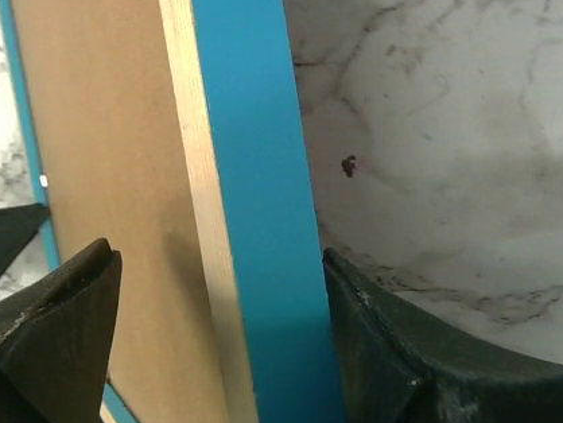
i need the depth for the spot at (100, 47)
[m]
Close to 0.190 m.

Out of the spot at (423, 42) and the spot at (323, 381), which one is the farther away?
The spot at (423, 42).

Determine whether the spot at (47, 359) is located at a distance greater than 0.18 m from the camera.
No

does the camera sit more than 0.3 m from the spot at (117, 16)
No

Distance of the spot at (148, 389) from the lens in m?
0.227 m.

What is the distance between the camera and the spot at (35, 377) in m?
Maybe 0.093 m.

